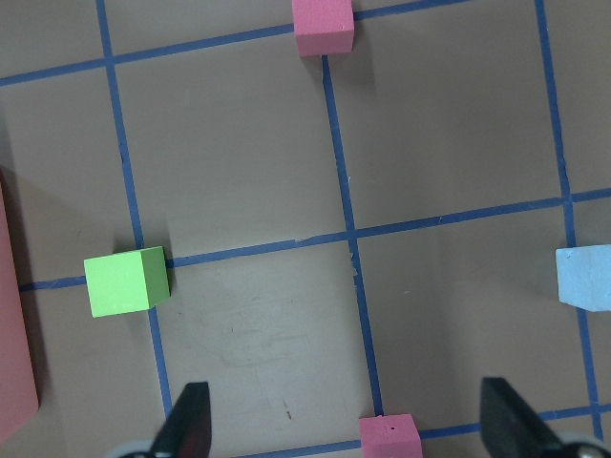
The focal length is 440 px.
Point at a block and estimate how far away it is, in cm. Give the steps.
Pixel: (126, 281)
Endpoints: (88, 288), (166, 276)
Size in pixels = √((166 − 88)² + (288 − 276)²) = 79 px
True size ≈ 8.0 cm
Distance from the camera = focal length × true size ÷ size in pixels = 440 × 8.0 ÷ 79 = 44.6 cm
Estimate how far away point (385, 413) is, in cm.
50.6
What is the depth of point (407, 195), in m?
0.497
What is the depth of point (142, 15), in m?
0.500
